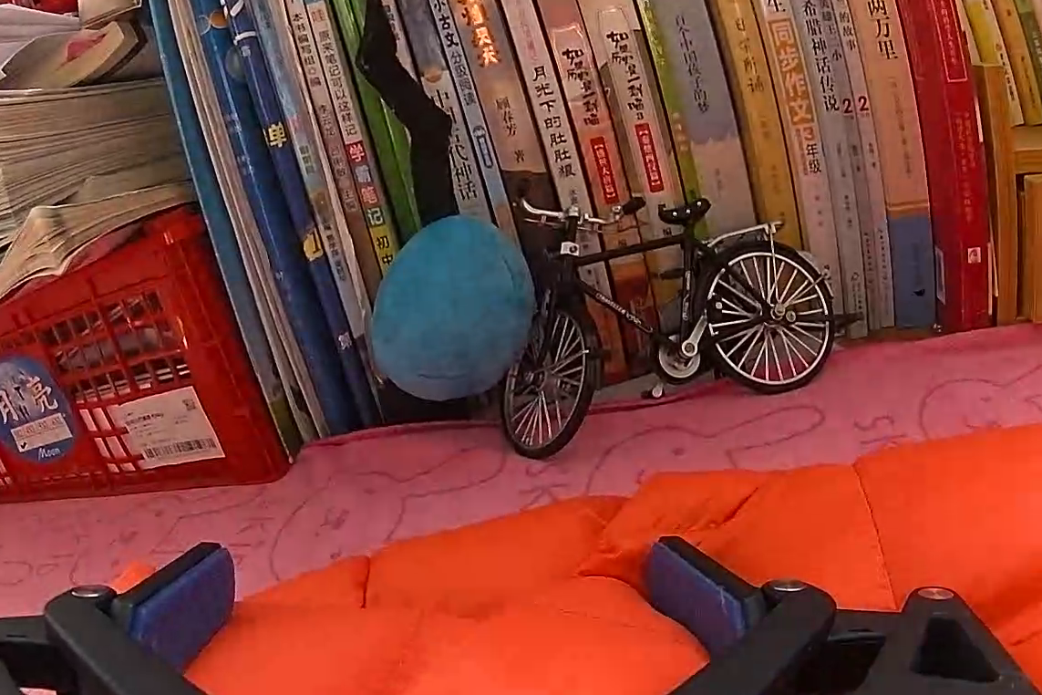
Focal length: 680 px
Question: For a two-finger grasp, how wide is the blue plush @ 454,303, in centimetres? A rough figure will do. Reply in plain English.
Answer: Side to side, the width of the blue plush @ 454,303 is about 6cm.

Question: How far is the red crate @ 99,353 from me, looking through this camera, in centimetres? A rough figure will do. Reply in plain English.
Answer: The range from the camera to the red crate @ 99,353 is 33cm.

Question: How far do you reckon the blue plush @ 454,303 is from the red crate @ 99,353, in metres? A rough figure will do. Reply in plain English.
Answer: Taking depth into account, the blue plush @ 454,303 and the red crate @ 99,353 are 0.20m apart.

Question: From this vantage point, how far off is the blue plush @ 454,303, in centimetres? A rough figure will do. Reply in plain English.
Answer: The z-distance from the camera to the blue plush @ 454,303 is 26cm.

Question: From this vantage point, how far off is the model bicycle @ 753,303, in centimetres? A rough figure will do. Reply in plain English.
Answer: The distance between the lens and the model bicycle @ 753,303 is 27cm.

